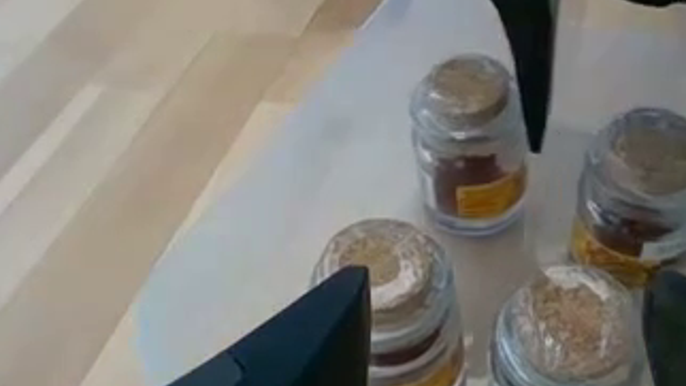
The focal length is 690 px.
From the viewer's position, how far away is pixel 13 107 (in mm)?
359

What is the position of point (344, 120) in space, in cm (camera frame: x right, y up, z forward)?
(0.1, 3.3, 31.5)

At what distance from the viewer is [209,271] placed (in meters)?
0.271

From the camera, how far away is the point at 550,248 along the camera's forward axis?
0.826 ft

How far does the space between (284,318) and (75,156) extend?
26.8 centimetres

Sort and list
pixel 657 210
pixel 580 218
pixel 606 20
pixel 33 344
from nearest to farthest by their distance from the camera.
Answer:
pixel 657 210
pixel 580 218
pixel 33 344
pixel 606 20

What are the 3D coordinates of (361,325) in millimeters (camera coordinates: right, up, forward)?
(3, -18, 94)

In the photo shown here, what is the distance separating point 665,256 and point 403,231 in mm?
90

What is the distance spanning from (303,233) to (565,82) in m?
0.140

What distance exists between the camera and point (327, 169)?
0.976ft

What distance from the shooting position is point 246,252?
0.901 ft

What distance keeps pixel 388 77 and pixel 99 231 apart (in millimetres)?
145

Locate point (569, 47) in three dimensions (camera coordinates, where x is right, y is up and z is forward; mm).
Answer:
(111, 71, 324)

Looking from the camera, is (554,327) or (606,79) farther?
(606,79)

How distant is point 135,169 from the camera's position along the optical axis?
316 mm

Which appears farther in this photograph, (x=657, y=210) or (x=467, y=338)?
(x=467, y=338)

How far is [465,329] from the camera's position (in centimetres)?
23.6

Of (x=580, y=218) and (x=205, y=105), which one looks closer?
(x=580, y=218)

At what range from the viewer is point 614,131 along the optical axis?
0.205 meters

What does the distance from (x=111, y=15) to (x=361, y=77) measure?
15.9cm

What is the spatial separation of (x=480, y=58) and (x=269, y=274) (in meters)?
0.112

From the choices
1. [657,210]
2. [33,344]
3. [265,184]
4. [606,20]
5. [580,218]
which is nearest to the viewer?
[657,210]

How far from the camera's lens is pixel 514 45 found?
0.668ft
